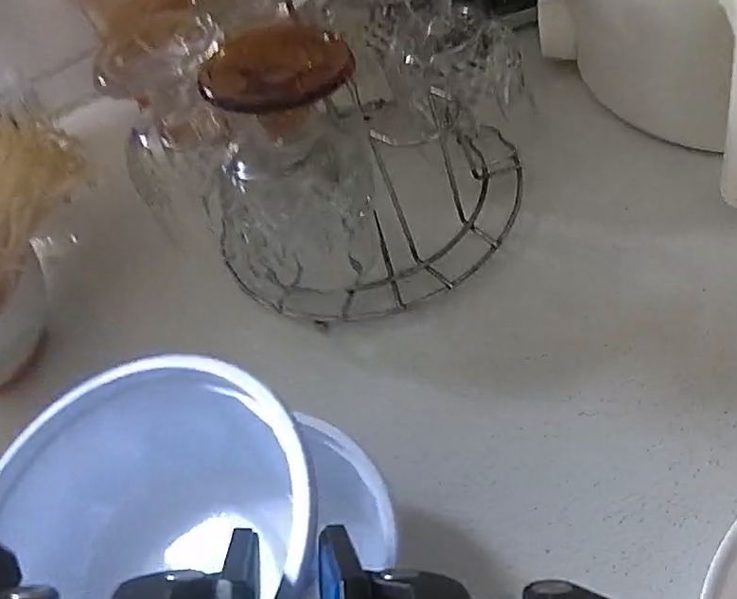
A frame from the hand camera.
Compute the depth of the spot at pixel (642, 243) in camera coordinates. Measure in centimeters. 32.8
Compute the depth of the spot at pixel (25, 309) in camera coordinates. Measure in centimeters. 34.1
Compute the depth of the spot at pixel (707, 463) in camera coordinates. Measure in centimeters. 25.8
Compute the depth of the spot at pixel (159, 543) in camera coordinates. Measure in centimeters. 18.1
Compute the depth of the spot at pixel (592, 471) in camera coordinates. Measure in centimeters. 26.9
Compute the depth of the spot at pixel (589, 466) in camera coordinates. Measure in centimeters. 27.1
